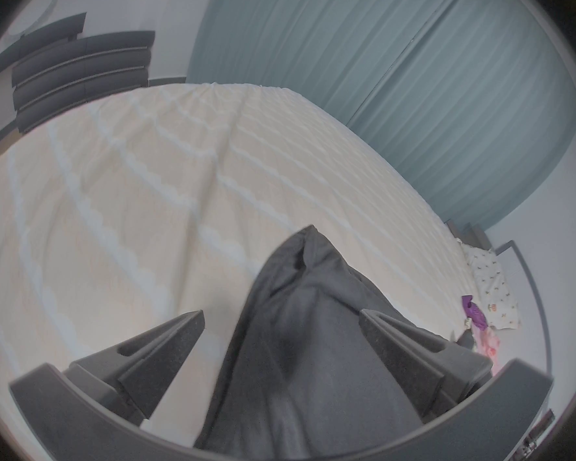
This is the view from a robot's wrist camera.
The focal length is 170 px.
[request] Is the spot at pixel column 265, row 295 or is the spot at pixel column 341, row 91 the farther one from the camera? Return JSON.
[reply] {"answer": "spot at pixel column 341, row 91"}
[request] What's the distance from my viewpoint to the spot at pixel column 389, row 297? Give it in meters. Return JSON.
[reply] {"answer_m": 0.230}
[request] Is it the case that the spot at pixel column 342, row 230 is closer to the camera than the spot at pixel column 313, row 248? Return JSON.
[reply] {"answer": false}
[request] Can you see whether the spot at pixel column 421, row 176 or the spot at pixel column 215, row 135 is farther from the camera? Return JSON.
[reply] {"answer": "spot at pixel column 421, row 176"}
